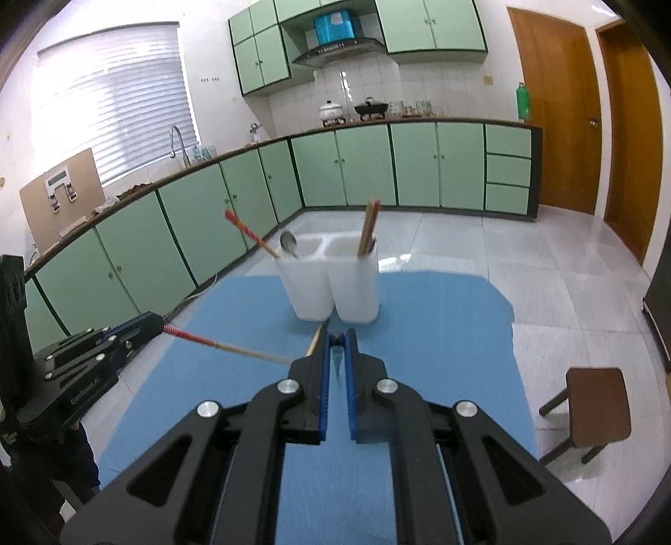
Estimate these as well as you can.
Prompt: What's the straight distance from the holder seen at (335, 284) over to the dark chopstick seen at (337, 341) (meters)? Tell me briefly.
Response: Straight line: 0.24 metres.

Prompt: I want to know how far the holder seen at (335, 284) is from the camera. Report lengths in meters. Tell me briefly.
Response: I'd estimate 0.36 metres.

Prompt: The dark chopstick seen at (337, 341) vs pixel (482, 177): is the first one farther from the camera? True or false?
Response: false

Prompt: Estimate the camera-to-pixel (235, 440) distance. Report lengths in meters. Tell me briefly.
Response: Pixel (235, 440) sits about 0.07 metres away.

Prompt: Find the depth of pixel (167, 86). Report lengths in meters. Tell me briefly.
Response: Maybe 1.35 metres.

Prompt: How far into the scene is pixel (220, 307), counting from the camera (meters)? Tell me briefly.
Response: I'd estimate 0.49 metres.

